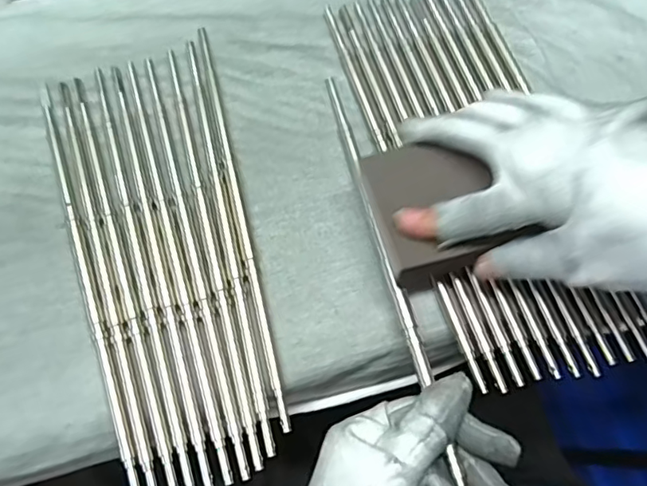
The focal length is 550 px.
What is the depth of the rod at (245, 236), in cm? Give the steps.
Edges: (197, 28), (282, 431)
Real span ≈ 24.6 cm
Apparent span = sqrt((282 - 197)^2 + (431 - 28)^2) = 412 px
Distance from the camera = focal length * real span / apparent span = 550 * 24.6 / 412 = 32.8 cm
